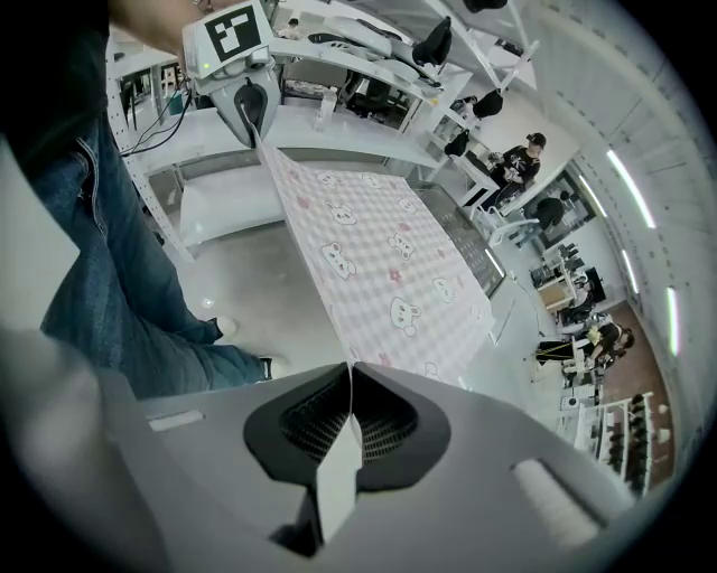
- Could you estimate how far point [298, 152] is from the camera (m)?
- It's 1.088 m away.
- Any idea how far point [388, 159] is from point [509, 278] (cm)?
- The distance is about 228.0 cm.
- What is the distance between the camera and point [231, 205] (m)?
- Somewhere near 0.843 m.
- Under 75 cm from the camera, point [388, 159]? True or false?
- False
